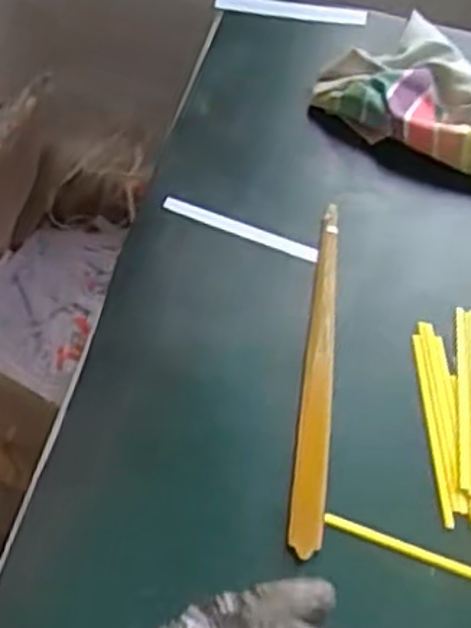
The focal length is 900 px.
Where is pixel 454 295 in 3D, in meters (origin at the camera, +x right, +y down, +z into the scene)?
(0.131, -0.011, 0.539)

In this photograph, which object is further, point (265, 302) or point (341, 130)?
point (341, 130)

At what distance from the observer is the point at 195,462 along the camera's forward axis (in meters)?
0.48

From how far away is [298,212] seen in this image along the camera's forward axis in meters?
0.55

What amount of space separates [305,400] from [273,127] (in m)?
0.20

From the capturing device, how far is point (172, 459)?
478mm

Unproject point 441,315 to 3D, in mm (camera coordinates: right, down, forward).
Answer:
(122, 1, 532)

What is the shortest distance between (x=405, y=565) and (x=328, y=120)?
0.966 feet

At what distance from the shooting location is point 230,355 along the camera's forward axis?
0.49 metres

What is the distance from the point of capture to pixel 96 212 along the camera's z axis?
1163 mm

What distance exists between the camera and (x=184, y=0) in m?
1.37

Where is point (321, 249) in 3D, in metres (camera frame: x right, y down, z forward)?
(0.052, -0.040, 0.544)

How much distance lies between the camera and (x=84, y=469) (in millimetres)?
479

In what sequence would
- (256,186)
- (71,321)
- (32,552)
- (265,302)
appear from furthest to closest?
(71,321) > (256,186) > (265,302) > (32,552)

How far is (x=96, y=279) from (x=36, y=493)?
67.8 cm

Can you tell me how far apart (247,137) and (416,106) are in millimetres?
112

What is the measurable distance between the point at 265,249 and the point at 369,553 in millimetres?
188

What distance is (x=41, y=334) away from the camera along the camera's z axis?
110.3 centimetres

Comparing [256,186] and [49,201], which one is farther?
[49,201]

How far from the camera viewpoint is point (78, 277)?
1.14 meters

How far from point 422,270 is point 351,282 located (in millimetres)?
44

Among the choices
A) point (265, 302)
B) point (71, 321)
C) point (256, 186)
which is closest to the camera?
point (265, 302)

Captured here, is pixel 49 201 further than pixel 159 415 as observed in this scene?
Yes
